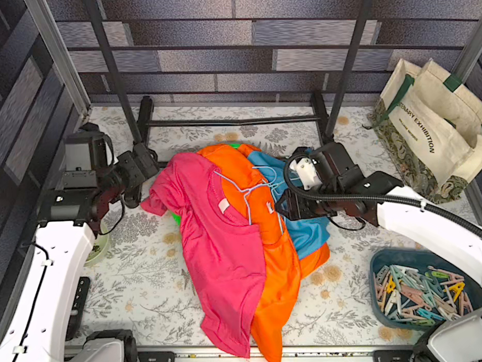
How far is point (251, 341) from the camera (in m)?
0.79
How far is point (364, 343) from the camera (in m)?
0.79
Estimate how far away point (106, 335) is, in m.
0.67
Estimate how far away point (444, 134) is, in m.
0.90
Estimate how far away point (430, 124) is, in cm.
92.2
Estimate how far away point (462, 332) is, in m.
0.57
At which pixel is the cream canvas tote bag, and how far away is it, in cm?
(432, 131), 92.6 cm
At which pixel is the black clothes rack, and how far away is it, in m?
(322, 122), 1.151 m
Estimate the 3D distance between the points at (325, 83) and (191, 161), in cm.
53.5
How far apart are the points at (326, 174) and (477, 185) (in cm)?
68.6
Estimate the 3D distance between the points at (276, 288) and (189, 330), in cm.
21.9
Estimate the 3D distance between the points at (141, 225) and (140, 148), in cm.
33.4
